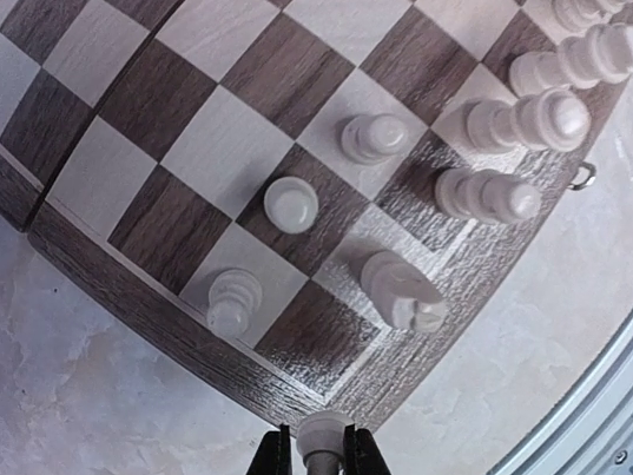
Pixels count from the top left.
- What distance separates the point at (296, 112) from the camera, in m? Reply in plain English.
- Seen from the camera, the point at (296, 112) lies at a depth of 0.123 m.
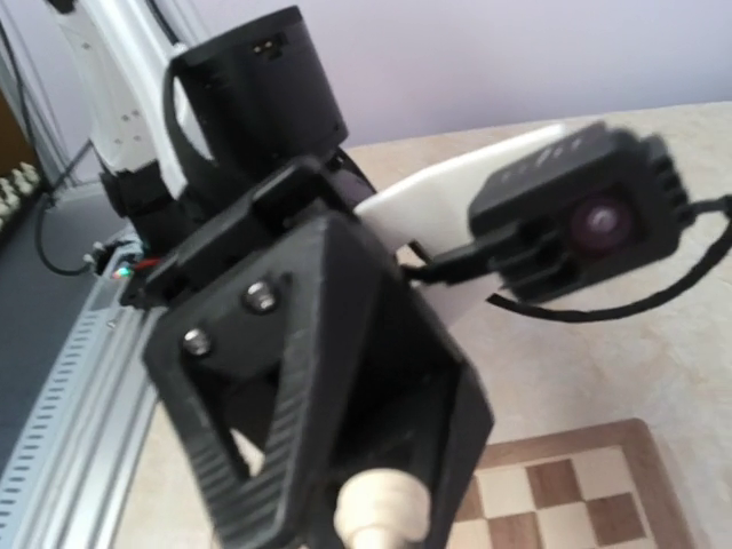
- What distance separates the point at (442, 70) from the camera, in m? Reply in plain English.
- Seen from the camera, the point at (442, 70) lies at a depth of 0.721 m.
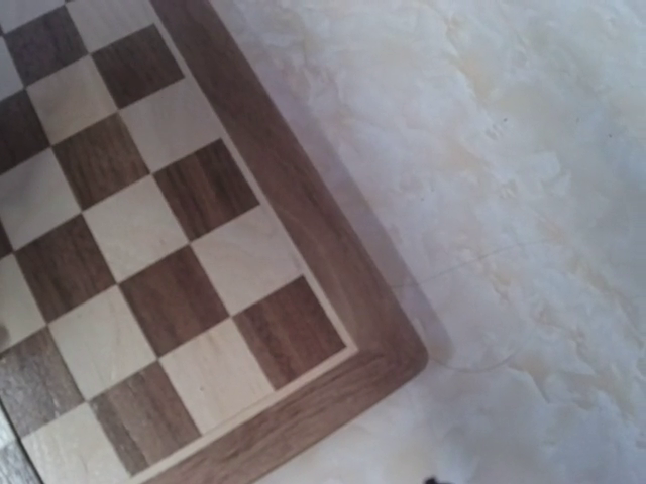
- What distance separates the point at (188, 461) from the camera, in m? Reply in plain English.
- Seen from the camera, the point at (188, 461) lies at a depth of 0.167 m.
